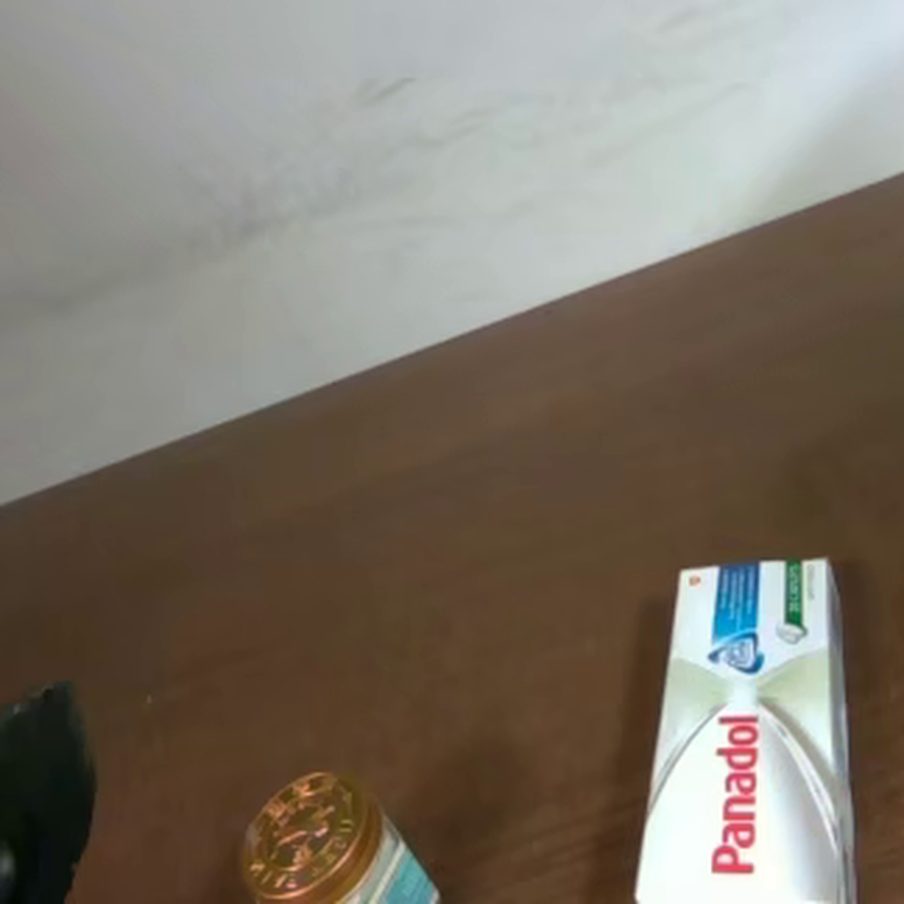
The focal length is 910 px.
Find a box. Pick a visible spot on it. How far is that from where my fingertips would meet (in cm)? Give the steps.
Where the fingertips would meet: at (524, 725), depth: about 9.5 cm
Box: at (746, 818), depth: about 23.3 cm
Forward = object depth - fingertip depth = 23.3 - 9.5 = 13.8 cm
Right of the fingertips: about 5.6 cm
Down from the fingertips: about 7.3 cm
Total distance = sqrt(forward^2 + right^2 + down^2) = sqrt(13.8^2 + 5.6^2 + 7.3^2) = 16.6 cm
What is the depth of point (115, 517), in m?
0.57
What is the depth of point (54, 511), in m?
0.62
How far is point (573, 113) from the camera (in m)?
0.58
